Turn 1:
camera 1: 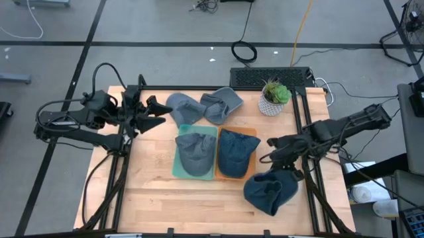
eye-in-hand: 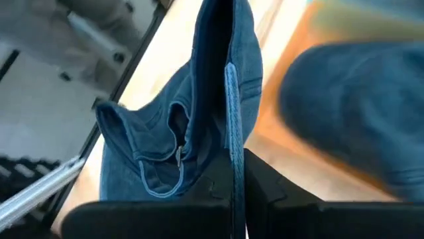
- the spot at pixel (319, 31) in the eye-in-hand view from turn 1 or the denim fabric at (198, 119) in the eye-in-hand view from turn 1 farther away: The spot at pixel (319, 31) in the eye-in-hand view from turn 1.
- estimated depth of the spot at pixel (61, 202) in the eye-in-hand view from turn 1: 32.9 cm.
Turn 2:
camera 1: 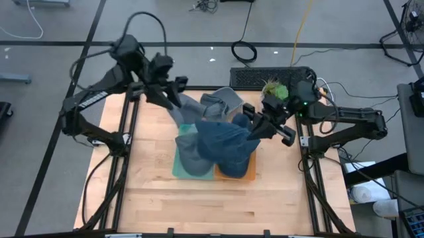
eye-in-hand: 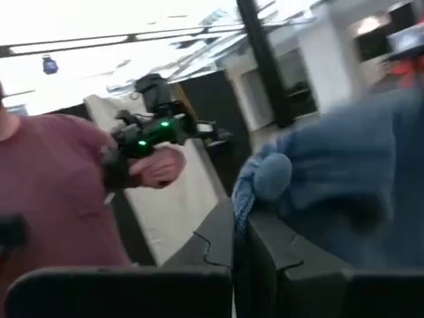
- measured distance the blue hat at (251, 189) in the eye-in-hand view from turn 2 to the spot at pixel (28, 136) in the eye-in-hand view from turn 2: 74.8 cm.
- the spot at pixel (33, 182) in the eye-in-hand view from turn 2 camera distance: 62.9 cm.
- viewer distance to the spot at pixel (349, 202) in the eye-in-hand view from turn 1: 3.7 cm.
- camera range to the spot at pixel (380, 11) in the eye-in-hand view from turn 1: 27.2 cm.
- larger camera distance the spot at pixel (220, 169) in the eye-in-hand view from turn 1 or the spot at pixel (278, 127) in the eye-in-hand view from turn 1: The spot at pixel (278, 127) in the eye-in-hand view from turn 1.
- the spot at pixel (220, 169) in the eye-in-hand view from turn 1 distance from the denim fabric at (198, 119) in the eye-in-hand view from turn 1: 5.2 cm.
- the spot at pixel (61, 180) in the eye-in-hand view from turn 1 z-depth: 30.9 cm.
